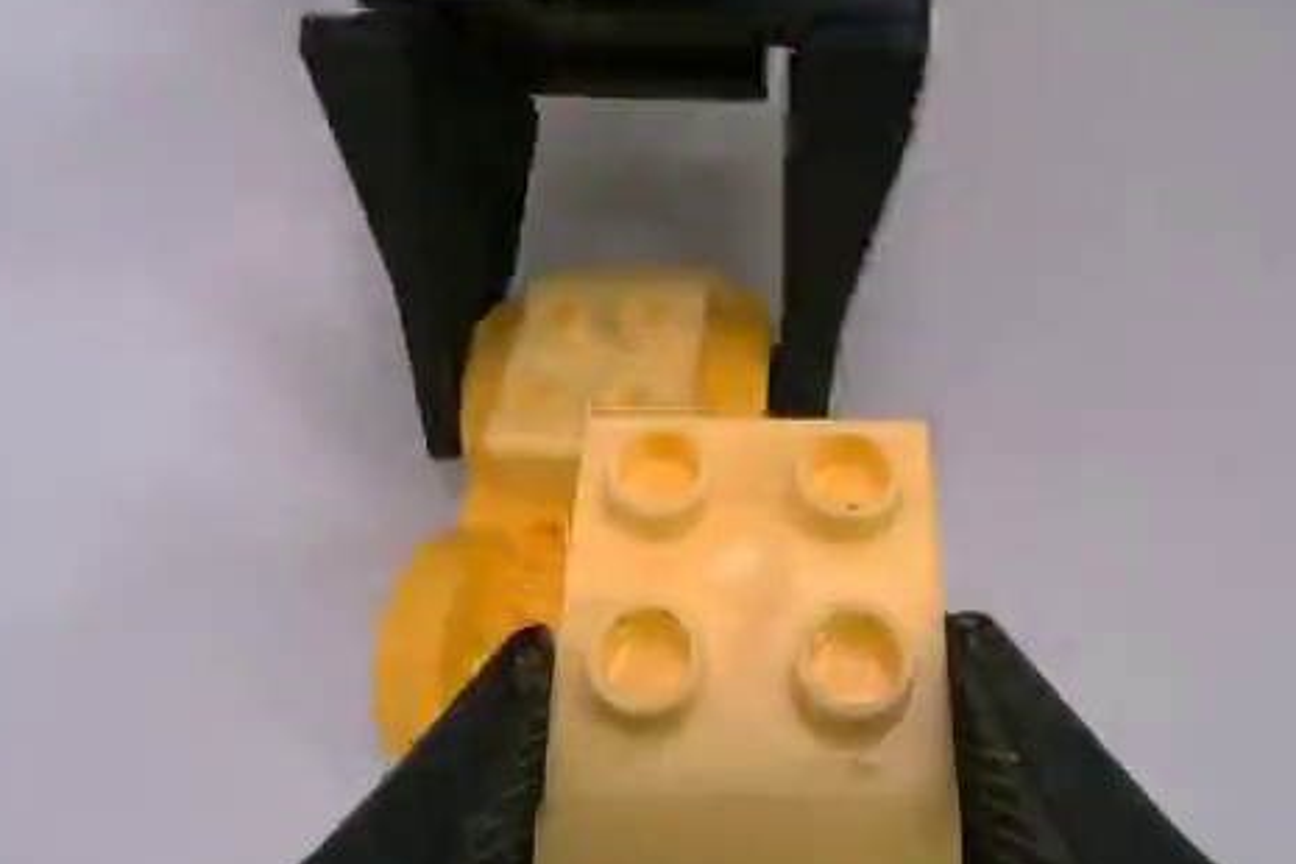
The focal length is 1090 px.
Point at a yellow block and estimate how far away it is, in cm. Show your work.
Position in the image: (753, 823)
Opposite edges: (556, 673), (949, 673)
Span in pixels = 949 - 556 = 393 px
Actual span ≈ 3.1 cm
Distance = focal length × actual span / span in pixels = 1090 × 3.1 / 393 = 8.6 cm
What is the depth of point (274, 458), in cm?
21.7
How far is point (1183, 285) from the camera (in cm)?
24.7
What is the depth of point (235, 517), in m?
0.210
